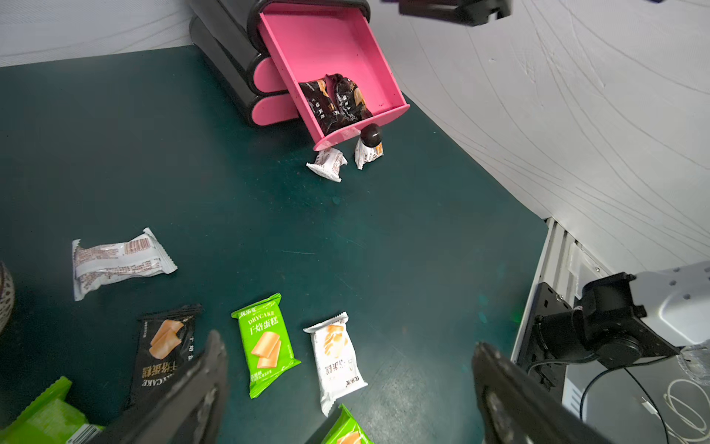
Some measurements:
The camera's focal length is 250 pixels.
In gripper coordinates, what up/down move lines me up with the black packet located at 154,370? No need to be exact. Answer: down: 0.13 m
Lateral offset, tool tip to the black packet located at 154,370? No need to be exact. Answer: left: 0.17 m
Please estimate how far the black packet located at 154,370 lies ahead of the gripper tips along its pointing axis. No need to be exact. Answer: 0.07 m
